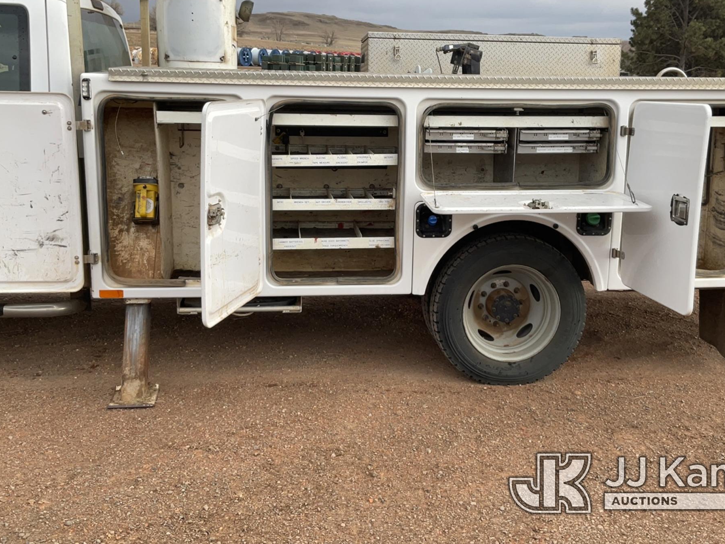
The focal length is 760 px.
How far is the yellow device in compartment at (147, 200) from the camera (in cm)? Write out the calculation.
Edges: (146, 177), (145, 223)
Actual span ≈ 27.2 cm
Apparent span = √((146 - 145)² + (223 - 177)²) = 46 px
Distance = focal length × actual span / apparent span = 760 × 27.2 / 46 = 449.4 cm
